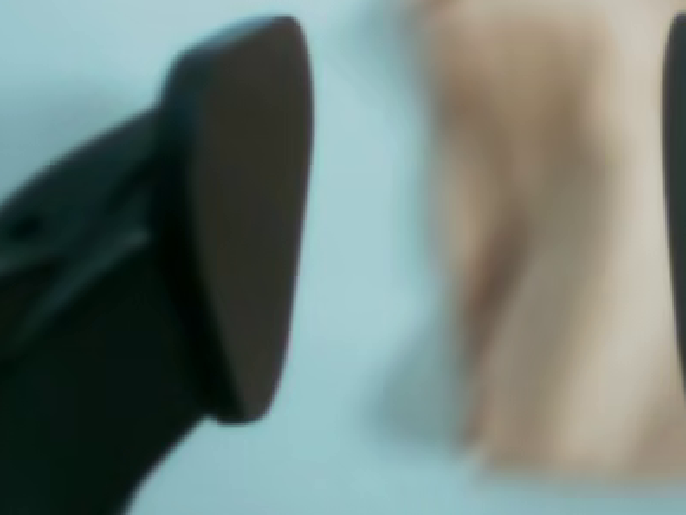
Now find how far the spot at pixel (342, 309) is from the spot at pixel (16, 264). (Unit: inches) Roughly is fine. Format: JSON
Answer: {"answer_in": 6}
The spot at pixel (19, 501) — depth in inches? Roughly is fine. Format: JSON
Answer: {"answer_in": 3}
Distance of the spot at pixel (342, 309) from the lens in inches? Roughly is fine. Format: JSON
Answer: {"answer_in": 10}
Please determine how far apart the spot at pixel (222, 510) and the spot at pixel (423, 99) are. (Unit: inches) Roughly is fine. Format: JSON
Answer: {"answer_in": 5}
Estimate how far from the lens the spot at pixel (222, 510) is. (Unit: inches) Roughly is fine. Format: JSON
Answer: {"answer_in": 11}
